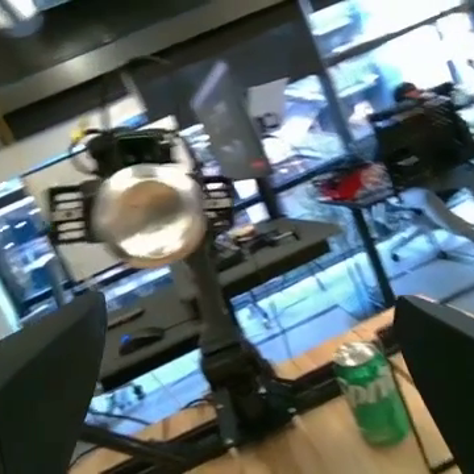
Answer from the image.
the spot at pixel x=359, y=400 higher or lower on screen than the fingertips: Lower.
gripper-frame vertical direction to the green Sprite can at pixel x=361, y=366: Down.
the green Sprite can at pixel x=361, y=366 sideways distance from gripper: 15.5 centimeters to the right.
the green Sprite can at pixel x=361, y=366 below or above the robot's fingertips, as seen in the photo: Below.
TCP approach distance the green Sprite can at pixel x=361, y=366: 32.5 centimeters.
